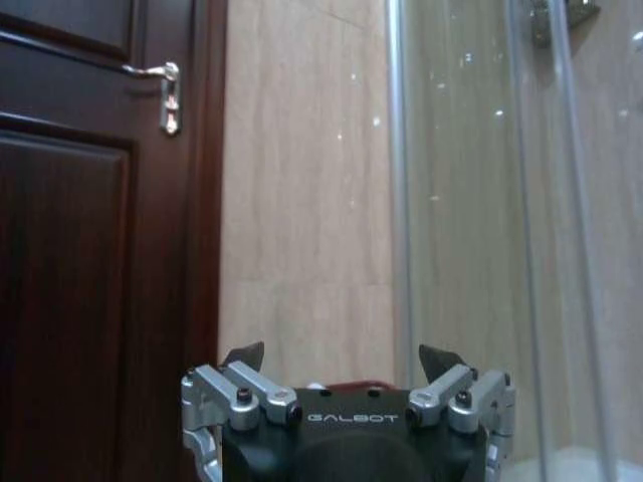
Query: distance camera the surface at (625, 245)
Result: roughly 114.5 centimetres
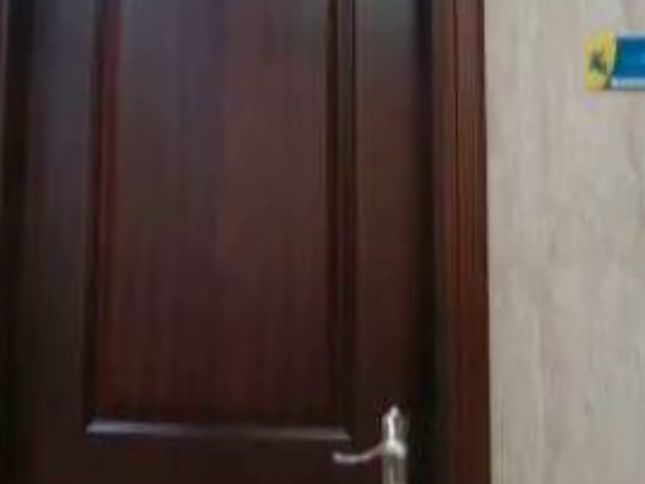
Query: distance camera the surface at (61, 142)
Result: roughly 125.2 centimetres
